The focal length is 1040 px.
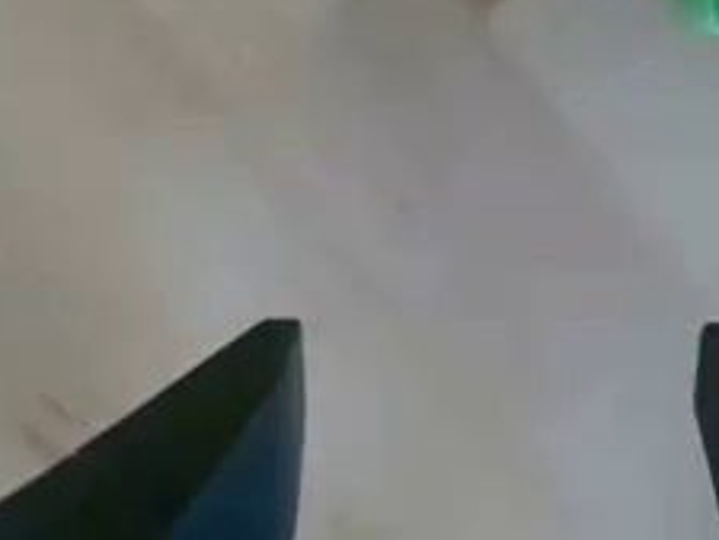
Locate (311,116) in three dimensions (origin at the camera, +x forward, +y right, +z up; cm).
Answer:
(16.9, -0.8, 2.5)

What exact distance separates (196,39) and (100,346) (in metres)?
0.078

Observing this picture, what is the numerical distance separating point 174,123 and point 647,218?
0.082 metres

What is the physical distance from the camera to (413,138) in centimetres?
16.3

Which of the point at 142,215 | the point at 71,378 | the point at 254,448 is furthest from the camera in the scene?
the point at 71,378

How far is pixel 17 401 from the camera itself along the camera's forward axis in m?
0.243

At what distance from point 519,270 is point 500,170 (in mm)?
18

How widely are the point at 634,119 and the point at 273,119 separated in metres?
0.060

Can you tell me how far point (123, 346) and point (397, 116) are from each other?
3.44 inches

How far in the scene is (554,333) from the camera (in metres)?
0.171

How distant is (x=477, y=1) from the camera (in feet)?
0.481

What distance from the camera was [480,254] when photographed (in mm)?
169

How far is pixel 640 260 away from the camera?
158mm

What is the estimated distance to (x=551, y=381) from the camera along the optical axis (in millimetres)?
177

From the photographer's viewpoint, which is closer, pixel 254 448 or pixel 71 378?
pixel 254 448

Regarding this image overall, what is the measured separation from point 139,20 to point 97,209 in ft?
0.139

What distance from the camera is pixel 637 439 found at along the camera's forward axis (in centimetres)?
17.6

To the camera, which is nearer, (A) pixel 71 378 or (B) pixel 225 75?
(B) pixel 225 75

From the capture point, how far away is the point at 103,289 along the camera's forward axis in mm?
212

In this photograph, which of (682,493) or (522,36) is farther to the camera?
(682,493)

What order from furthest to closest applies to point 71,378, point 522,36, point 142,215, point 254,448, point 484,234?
point 71,378
point 142,215
point 484,234
point 522,36
point 254,448

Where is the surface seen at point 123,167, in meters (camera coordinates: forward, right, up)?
(0.192, -0.043, 0.019)

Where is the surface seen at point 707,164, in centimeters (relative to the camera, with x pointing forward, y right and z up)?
(14.5, 5.0, 1.5)
